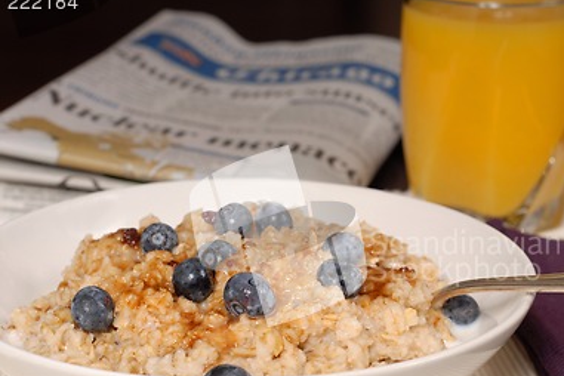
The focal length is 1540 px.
What width must the gripper clear to close on the blueberry near (249,295)? The true width of the blueberry near (249,295) is 0.6 in.
Depth to the blueberry near (249,295), please. The blueberry near (249,295) lies at roughly 20.1 in from the camera.
